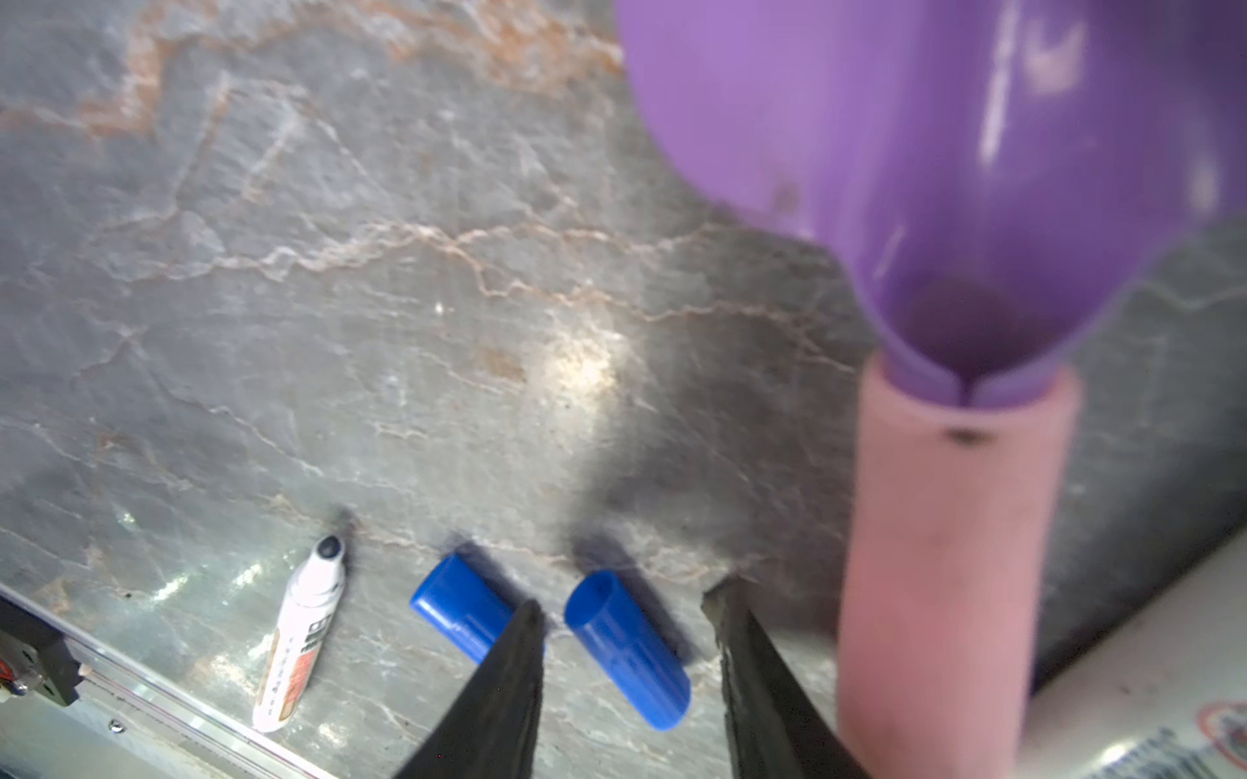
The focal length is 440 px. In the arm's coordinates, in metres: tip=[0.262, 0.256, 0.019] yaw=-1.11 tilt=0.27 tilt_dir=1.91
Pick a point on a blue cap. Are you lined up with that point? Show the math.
Blue cap: at (608, 623)
Spot straight below the gripper: (626, 624)
Error right in the image ≈ -0.003 m
Error up in the image ≈ 0.000 m
Image right, in the arm's axes = (cos(yaw), sin(yaw)) = (cos(-1.11), sin(-1.11)) = (0.445, -0.896)
Image up, in the arm's axes = (-sin(yaw), cos(yaw)) = (0.896, 0.445)
Move = error right · image right + error up · image up = -0.003 · (0.445, -0.896) + 0.000 · (0.896, 0.445) = (-0.001, 0.003) m
Target = tip + move = (0.262, 0.256) + (-0.001, 0.003) = (0.261, 0.259) m
Distance to move = √((-0.001)² + 0.003²) = 0.003 m
Lined up (within 0.02 m)? 0.003 < 0.02, so yes
